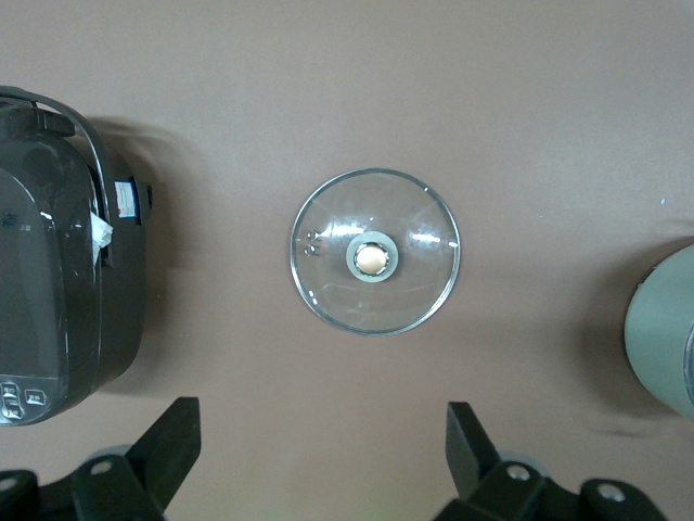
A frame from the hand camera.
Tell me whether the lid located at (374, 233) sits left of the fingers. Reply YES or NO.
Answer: NO.
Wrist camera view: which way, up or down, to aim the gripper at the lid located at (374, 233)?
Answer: Up.
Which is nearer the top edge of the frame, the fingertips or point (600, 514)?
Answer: The fingertips.
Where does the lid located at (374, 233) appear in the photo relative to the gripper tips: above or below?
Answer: Above.
